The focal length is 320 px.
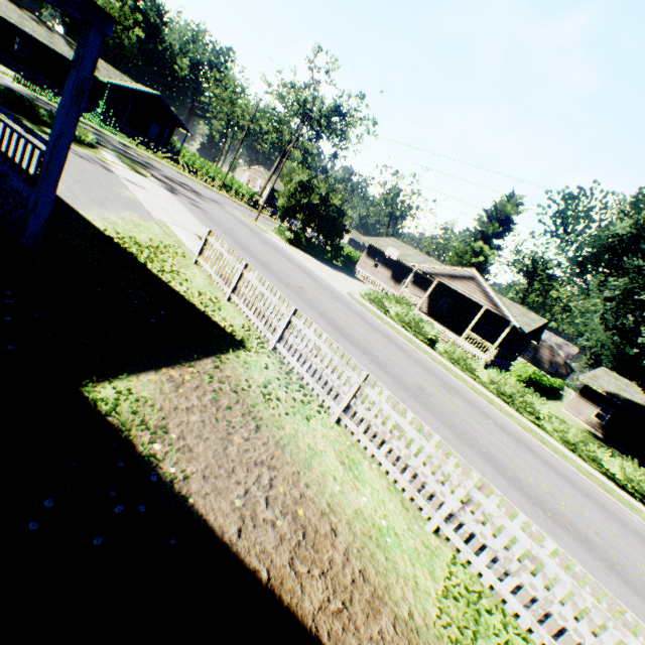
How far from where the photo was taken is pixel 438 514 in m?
5.26

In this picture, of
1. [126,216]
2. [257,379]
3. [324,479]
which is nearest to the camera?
[324,479]

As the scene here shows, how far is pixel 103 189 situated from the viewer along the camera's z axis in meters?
13.1

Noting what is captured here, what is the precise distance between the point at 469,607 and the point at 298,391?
4380 mm

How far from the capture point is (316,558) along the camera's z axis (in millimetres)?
3826

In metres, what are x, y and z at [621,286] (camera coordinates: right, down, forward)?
(15.07, -1.80, 16.27)

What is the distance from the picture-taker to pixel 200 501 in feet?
12.1

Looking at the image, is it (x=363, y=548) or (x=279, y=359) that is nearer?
(x=363, y=548)

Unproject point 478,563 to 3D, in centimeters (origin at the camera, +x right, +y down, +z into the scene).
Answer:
(236, 365, 488)

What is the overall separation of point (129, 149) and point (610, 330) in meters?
40.6

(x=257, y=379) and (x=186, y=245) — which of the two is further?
(x=186, y=245)

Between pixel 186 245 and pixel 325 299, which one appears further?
pixel 325 299

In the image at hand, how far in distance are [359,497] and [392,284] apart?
35.3 m

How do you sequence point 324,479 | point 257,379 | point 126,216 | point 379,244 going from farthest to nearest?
1. point 379,244
2. point 126,216
3. point 257,379
4. point 324,479

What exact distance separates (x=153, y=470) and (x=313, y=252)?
1374 inches

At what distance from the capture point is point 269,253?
2116 cm

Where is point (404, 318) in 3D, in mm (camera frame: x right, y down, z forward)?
(5790, -249, 22734)

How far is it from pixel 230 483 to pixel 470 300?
33.6 metres

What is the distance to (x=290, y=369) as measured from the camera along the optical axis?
772cm

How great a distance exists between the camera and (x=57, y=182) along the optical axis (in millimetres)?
6156

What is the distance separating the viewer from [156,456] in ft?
12.7

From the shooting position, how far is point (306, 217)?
112 ft

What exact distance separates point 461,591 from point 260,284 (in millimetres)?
7404
